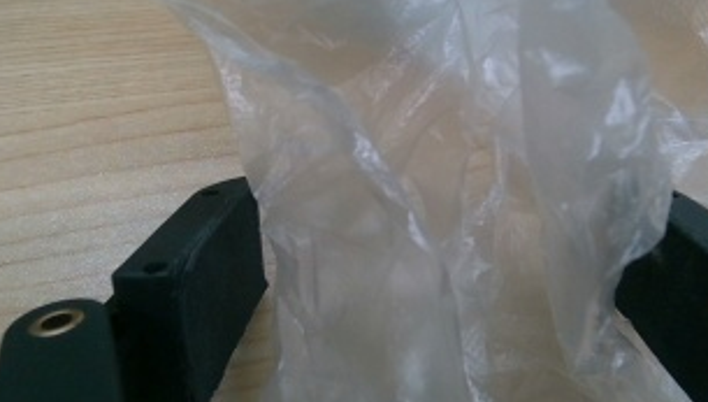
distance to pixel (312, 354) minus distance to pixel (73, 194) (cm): -3.4
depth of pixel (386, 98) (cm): 12.5
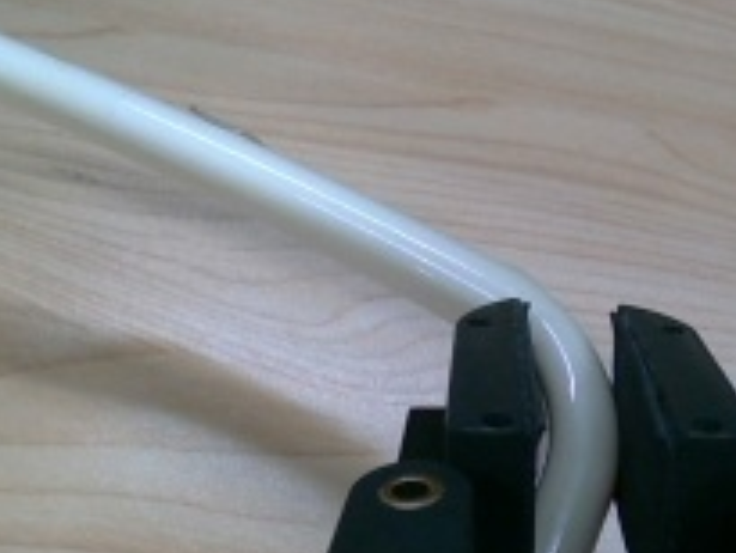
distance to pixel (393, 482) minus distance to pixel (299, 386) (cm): -10.6
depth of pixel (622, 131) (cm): 20.7
